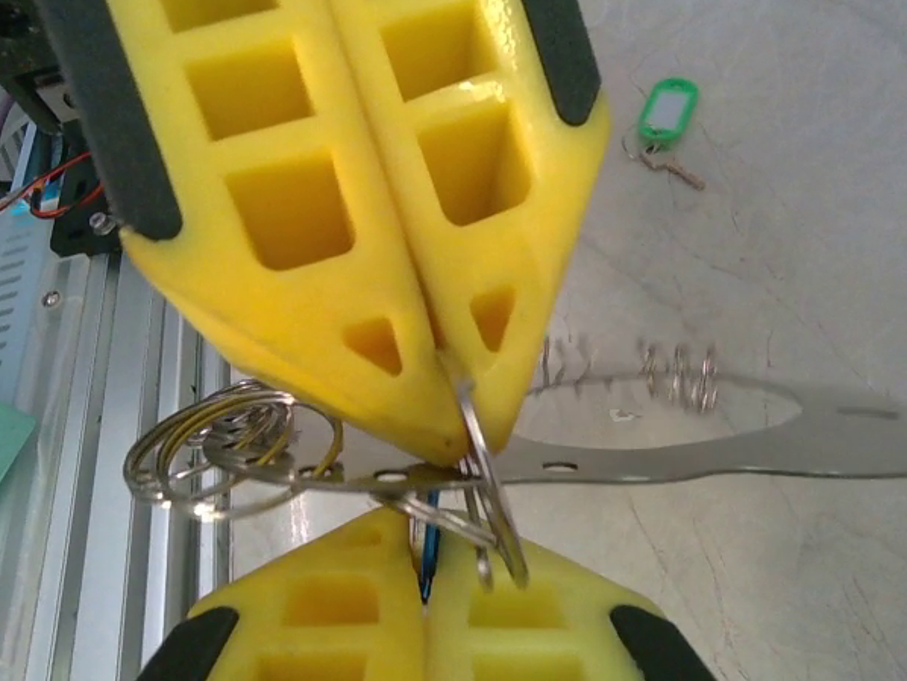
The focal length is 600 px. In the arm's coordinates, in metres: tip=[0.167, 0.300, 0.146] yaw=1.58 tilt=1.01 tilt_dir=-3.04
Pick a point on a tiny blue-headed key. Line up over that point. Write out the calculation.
Tiny blue-headed key: pixel (426, 577)
Spot straight below the gripper: (424, 545)
Offset right in the image ≈ 0.004 m
Offset up in the image ≈ -0.008 m
Image right, in the arm's axes = (cos(yaw), sin(yaw)) = (cos(1.58), sin(1.58)) = (-0.009, 1.000)
Image up, in the arm's axes = (-sin(yaw), cos(yaw)) = (-1.000, -0.009)
Move = offset right * image right + offset up * image up = 0.004 * (-0.009, 1.000) + (-0.008) * (-1.000, -0.009) = (0.008, 0.004) m
Goal = tip + move = (0.167, 0.300) + (0.008, 0.004) = (0.175, 0.304) m
Length of the move = sqrt(0.008^2 + 0.004^2) = 0.009 m
Lined up before moving (within 0.02 m)? 0.009 < 0.02, so yes
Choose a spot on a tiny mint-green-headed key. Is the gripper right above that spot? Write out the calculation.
Tiny mint-green-headed key: pixel (668, 109)
Spot straight below the gripper: (424, 545)
Offset right in the image ≈ 0.107 m
Offset up in the image ≈ 0.224 m
Image right, in the arm's axes = (cos(yaw), sin(yaw)) = (cos(1.58), sin(1.58)) = (-0.009, 1.000)
Image up, in the arm's axes = (-sin(yaw), cos(yaw)) = (-1.000, -0.009)
Move = offset right * image right + offset up * image up = 0.107 * (-0.009, 1.000) + 0.224 * (-1.000, -0.009) = (-0.225, 0.105) m
Goal = tip + move = (0.167, 0.300) + (-0.225, 0.105) = (-0.058, 0.405) m
Length of the move = sqrt((-0.225)^2 + 0.105^2) = 0.248 m
Lined up (within 0.02 m)? 0.248 >= 0.02, so no
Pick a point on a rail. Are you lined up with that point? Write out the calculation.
Rail: pixel (105, 349)
Spot straight below the gripper: (424, 545)
Offset right in the image ≈ -0.184 m
Offset up in the image ≈ 0.126 m
Image right, in the arm's axes = (cos(yaw), sin(yaw)) = (cos(1.58), sin(1.58)) = (-0.009, 1.000)
Image up, in the arm's axes = (-sin(yaw), cos(yaw)) = (-1.000, -0.009)
Move = offset right * image right + offset up * image up = -0.184 * (-0.009, 1.000) + 0.126 * (-1.000, -0.009) = (-0.124, -0.185) m
Goal = tip + move = (0.167, 0.300) + (-0.124, -0.185) = (0.043, 0.115) m
Length of the move = sqrt((-0.124)^2 + (-0.185)^2) = 0.223 m
Lined up (within 0.02 m)? 0.223 >= 0.02, so no
